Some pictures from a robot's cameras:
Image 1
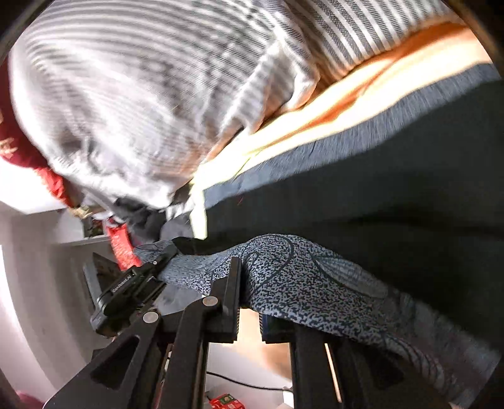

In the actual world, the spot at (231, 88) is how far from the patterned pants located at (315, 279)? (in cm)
22.1
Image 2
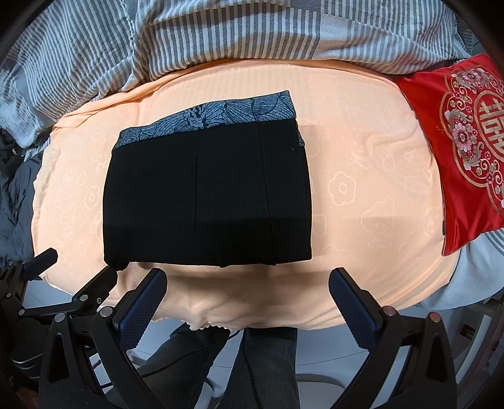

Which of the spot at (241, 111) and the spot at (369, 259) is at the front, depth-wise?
spot at (241, 111)
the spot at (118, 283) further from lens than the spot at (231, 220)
Yes.
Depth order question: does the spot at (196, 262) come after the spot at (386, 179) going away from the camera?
No.
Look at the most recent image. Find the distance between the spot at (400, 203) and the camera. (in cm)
24.0
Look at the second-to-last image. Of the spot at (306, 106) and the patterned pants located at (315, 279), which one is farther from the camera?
spot at (306, 106)
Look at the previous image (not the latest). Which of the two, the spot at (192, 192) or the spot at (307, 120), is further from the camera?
spot at (192, 192)
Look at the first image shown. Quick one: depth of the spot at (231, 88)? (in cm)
19.9
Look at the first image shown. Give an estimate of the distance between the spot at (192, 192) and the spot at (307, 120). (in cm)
34.1
